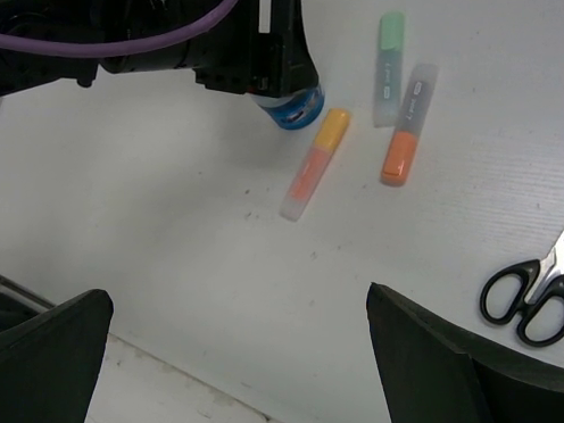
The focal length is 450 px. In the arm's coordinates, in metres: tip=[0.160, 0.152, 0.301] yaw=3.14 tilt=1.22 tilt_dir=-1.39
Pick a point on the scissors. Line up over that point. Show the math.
Scissors: pixel (545, 281)
Spot straight below the gripper: (395, 346)
Error right in the picture ≈ 0.120 m
Error up in the picture ≈ 0.044 m
Picture right, in the arm's axes = (cos(yaw), sin(yaw)) = (cos(3.14), sin(3.14)) = (-1.000, 0.002)
Picture up, in the arm's axes = (-sin(yaw), cos(yaw)) = (-0.002, -1.000)
Move = error right × picture right + error up × picture up = 0.120 × (-1.000, 0.002) + 0.044 × (-0.002, -1.000) = (-0.120, -0.044) m
Goal = tip + move = (0.160, 0.152) + (-0.120, -0.044) = (0.040, 0.108) m
Distance to move = √((-0.120)² + (-0.044)²) = 0.128 m
Lined up to begin with (within 0.02 m)? 0.128 ≥ 0.02, so no
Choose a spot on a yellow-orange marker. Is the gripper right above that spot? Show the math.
Yellow-orange marker: pixel (336, 124)
Spot straight below the gripper: (395, 346)
Error right in the picture ≈ -0.031 m
Error up in the picture ≈ 0.215 m
Picture right, in the arm's axes = (cos(yaw), sin(yaw)) = (cos(3.14), sin(3.14)) = (-1.000, 0.002)
Picture up, in the arm's axes = (-sin(yaw), cos(yaw)) = (-0.002, -1.000)
Move = error right × picture right + error up × picture up = -0.031 × (-1.000, 0.002) + 0.215 × (-0.002, -1.000) = (0.031, -0.215) m
Goal = tip + move = (0.160, 0.152) + (0.031, -0.215) = (0.191, -0.063) m
Distance to move = √(0.031² + (-0.215)²) = 0.217 m
Lined up (within 0.02 m)? 0.217 ≥ 0.02, so no
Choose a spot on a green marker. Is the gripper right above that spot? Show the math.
Green marker: pixel (389, 69)
Spot straight below the gripper: (395, 346)
Error right in the picture ≈ 0.026 m
Error up in the picture ≈ 0.263 m
Picture right, in the arm's axes = (cos(yaw), sin(yaw)) = (cos(3.14), sin(3.14)) = (-1.000, 0.002)
Picture up, in the arm's axes = (-sin(yaw), cos(yaw)) = (-0.002, -1.000)
Move = error right × picture right + error up × picture up = 0.026 × (-1.000, 0.002) + 0.263 × (-0.002, -1.000) = (-0.027, -0.263) m
Goal = tip + move = (0.160, 0.152) + (-0.027, -0.263) = (0.133, -0.111) m
Distance to move = √((-0.027)² + (-0.263)²) = 0.264 m
Lined up (within 0.02 m)? 0.264 ≥ 0.02, so no
